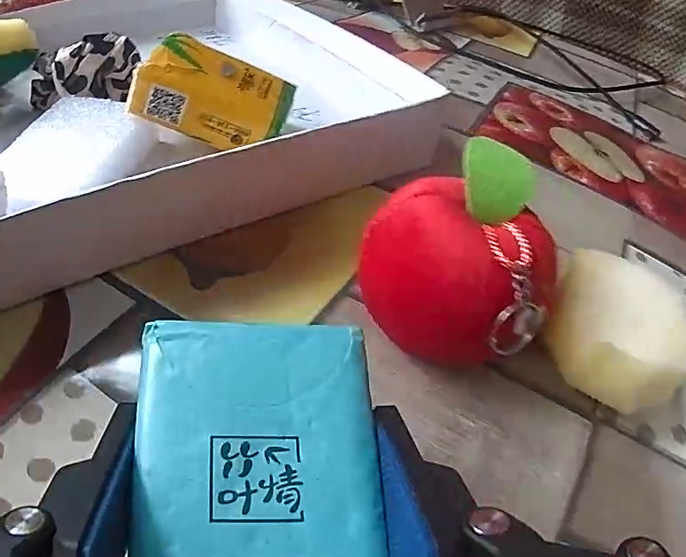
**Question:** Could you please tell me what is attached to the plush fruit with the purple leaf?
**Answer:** The leaf is green; a cord with a metal ring.

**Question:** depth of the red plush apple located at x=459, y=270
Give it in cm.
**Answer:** 16 cm

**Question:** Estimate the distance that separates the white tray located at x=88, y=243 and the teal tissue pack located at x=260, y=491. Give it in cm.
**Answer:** 12 cm

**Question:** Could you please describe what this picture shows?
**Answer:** A gripper holds a teal packet above a fruit-patterned surface, with a red plush apple, a pale yellowish object and a white open box holding several items nearby.

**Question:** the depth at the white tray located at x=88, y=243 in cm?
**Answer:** 17 cm

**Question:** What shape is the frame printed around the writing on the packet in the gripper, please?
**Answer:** The frame is roughly square, with a gap in its outline.

